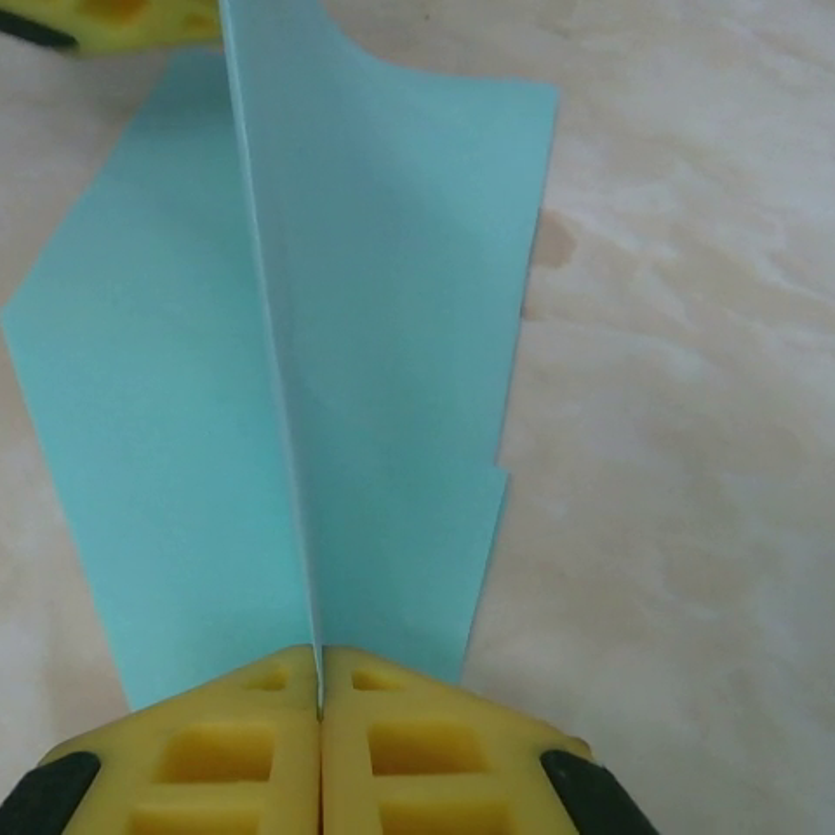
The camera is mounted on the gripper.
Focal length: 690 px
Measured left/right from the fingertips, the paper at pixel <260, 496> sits 10 millimeters to the left.
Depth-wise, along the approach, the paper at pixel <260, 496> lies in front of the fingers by 30 millimeters.
